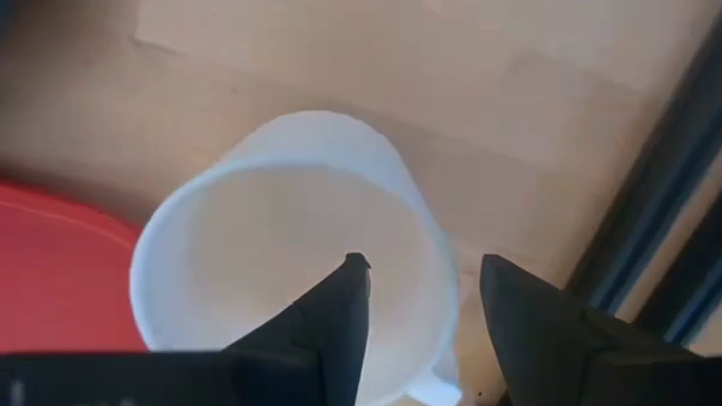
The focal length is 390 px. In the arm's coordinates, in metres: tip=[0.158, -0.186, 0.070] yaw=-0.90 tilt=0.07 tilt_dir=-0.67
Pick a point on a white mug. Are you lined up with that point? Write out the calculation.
White mug: at (307, 198)
Spot straight below the gripper: (392, 192)
Offset right in the image ≈ -0.042 m
Offset up in the image ≈ -0.001 m
Image right, in the arm's axes = (cos(yaw), sin(yaw)) = (cos(-0.90), sin(-0.90)) = (0.622, -0.783)
Image up, in the arm's axes = (-sin(yaw), cos(yaw)) = (0.783, 0.622)
Move = offset right × image right + offset up × image up = -0.042 × (0.622, -0.783) + (-0.001) × (0.783, 0.622) = (-0.027, 0.032) m
New position = tip + move = (0.158, -0.186) + (-0.027, 0.032) = (0.131, -0.154) m
Distance to move = √((-0.027)² + 0.032²) = 0.042 m
Lined up (within 0.02 m)? 0.042 ≥ 0.02, so no
